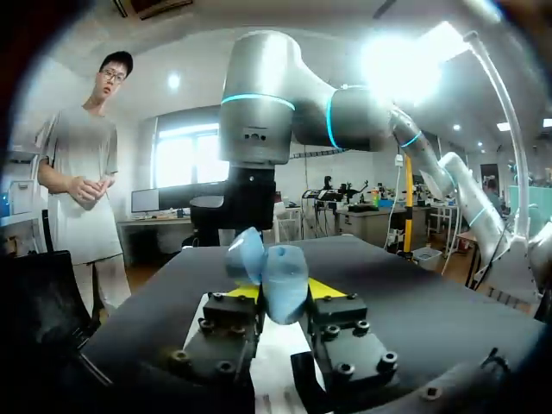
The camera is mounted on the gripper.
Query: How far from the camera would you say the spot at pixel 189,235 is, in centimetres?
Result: 242.2 cm
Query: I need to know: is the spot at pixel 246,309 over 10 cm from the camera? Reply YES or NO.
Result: NO
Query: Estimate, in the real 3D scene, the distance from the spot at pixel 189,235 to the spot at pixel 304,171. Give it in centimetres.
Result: 201.6 cm
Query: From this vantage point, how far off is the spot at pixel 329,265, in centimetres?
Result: 44.5 cm
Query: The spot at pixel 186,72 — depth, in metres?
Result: 1.514 m
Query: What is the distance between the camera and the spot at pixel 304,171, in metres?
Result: 2.797 m
